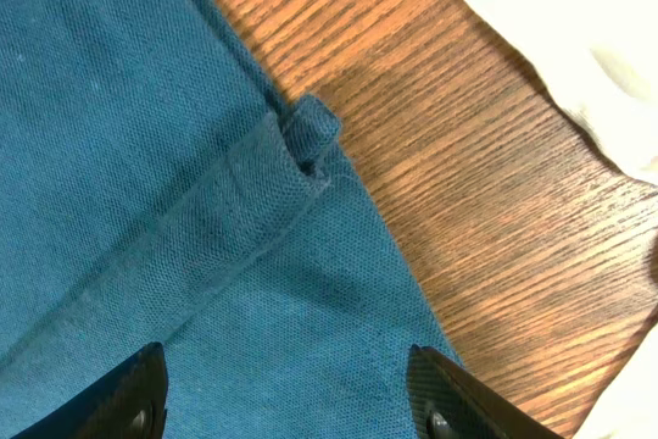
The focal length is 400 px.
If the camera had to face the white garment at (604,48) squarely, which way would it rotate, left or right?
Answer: right
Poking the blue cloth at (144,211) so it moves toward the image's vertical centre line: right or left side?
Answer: left
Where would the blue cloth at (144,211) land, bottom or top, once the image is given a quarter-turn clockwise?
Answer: top
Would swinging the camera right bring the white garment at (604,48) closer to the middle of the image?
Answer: yes
